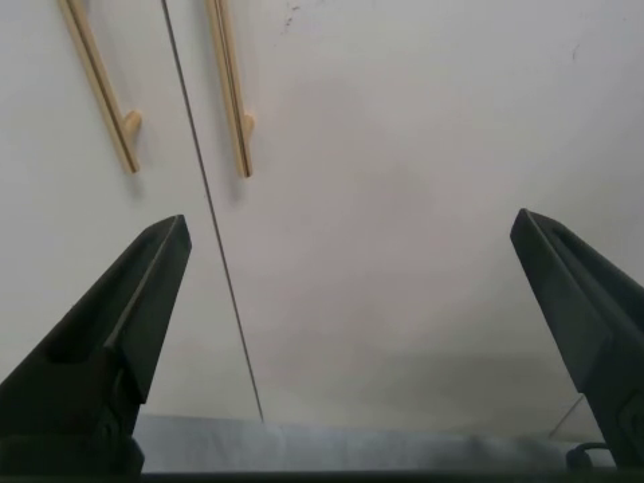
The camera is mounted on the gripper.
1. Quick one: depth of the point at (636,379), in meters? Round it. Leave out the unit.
0.08
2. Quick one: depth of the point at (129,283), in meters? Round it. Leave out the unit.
0.10
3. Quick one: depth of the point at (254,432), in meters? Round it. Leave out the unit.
0.76
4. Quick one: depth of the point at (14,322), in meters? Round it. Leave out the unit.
0.47
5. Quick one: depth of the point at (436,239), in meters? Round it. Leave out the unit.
0.35
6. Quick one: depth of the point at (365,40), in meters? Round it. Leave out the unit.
0.25
